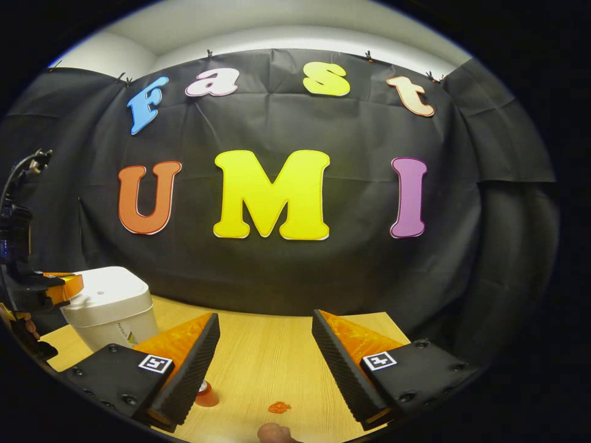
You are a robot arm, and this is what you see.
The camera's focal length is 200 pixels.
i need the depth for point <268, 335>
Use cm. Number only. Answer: 53.4
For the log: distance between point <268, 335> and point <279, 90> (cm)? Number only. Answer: 105.0
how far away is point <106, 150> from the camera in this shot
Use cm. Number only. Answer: 56.4
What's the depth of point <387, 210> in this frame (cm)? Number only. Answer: 61.0
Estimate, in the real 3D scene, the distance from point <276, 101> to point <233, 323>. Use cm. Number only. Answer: 96.0
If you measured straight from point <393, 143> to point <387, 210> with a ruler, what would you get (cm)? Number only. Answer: 30.4
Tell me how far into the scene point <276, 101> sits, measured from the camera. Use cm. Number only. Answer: 65.3
